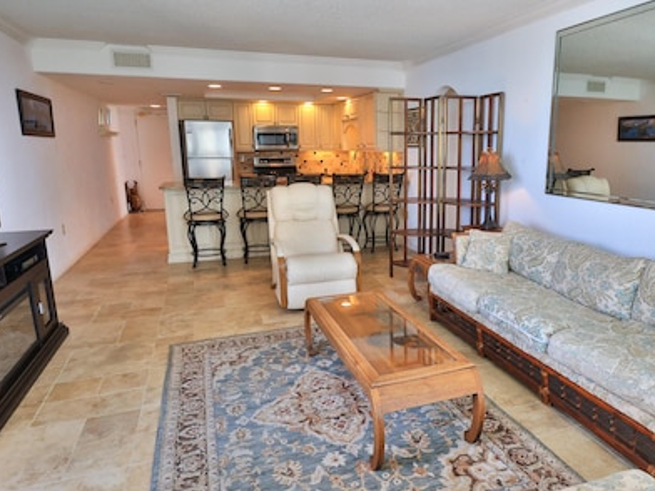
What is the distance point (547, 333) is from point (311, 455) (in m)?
1.35

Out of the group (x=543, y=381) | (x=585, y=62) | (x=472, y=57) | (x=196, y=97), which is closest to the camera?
(x=543, y=381)

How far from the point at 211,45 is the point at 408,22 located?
7.27 feet

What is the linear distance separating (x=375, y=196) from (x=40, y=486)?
4862 millimetres

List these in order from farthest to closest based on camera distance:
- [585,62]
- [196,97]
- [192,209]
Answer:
[196,97] → [192,209] → [585,62]

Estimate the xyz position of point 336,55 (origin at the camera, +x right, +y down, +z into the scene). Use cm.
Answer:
(14, -221, 565)

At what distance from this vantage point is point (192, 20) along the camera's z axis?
420 centimetres

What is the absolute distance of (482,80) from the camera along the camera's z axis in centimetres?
455

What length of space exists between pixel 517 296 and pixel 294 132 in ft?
20.4

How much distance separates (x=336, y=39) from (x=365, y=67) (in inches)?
56.7

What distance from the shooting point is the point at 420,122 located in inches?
216

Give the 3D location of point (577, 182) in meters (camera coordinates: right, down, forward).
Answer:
(1.87, -0.47, 3.38)

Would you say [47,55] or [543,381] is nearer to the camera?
[543,381]

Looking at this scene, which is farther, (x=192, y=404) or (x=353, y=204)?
(x=353, y=204)

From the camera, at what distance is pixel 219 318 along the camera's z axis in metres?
4.13

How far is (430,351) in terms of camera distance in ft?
7.79

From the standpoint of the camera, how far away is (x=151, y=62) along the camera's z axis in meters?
5.43

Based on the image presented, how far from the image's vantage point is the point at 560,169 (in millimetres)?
3526

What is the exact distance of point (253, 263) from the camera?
600 centimetres

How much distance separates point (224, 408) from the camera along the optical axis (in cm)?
272

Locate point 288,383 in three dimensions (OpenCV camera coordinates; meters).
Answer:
(-0.22, 0.82, 2.94)

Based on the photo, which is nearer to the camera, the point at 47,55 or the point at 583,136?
the point at 583,136

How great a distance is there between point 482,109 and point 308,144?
4649mm
